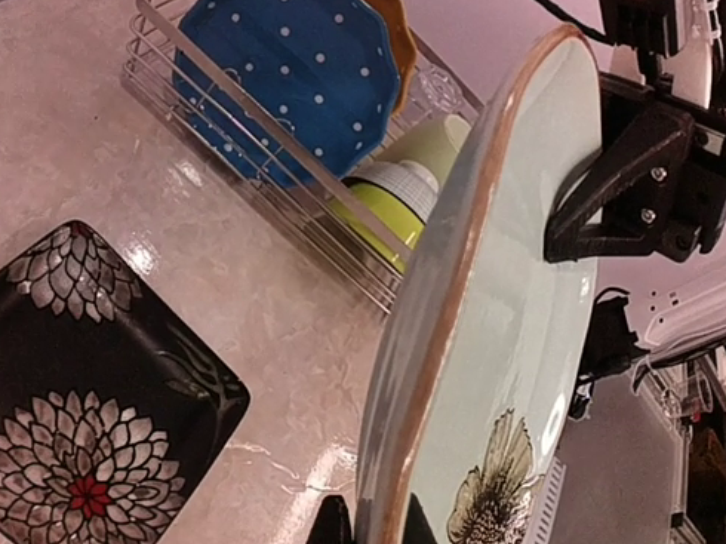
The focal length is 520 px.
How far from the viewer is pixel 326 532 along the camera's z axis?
79mm

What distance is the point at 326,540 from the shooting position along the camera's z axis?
0.077 metres

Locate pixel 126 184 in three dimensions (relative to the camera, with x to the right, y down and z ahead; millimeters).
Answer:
(-196, -71, 400)

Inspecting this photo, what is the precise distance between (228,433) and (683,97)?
0.342 metres

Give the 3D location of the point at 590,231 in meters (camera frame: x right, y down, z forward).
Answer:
(0.090, -0.015, 0.193)

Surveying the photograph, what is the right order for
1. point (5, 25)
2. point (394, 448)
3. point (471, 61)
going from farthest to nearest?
point (471, 61), point (5, 25), point (394, 448)

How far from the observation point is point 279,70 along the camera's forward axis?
1.343 feet

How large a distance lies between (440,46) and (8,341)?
0.644m

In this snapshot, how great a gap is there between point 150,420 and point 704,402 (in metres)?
1.197

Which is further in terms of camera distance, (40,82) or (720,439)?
(720,439)

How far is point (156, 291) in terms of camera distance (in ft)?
1.256

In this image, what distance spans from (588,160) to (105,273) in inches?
12.42

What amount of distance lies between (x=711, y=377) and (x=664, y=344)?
929 mm

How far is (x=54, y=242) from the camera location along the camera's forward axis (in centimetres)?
31.9

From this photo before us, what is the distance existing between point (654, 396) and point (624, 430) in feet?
0.623

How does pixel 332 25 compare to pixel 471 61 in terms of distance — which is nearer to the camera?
pixel 332 25

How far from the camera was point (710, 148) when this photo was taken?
0.187m

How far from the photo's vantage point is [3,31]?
36.1cm

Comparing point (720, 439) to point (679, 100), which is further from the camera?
point (720, 439)

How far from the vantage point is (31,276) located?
1.006 feet

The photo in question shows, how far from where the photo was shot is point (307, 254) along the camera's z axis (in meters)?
0.498

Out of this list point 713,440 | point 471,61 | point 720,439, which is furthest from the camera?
point 720,439

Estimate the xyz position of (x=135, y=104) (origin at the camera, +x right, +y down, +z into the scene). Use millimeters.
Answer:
(-209, -152, 432)
